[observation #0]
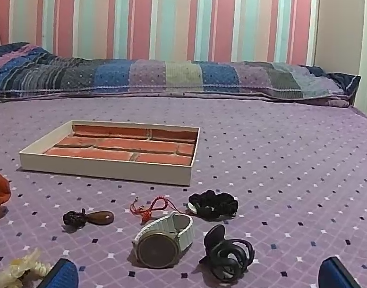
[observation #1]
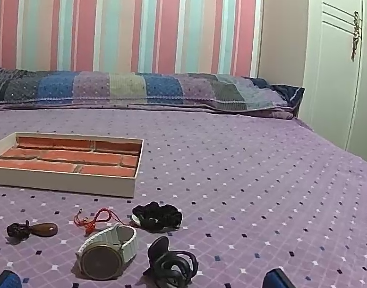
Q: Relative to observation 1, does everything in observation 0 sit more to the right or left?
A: right
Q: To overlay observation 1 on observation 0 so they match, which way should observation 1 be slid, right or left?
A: right
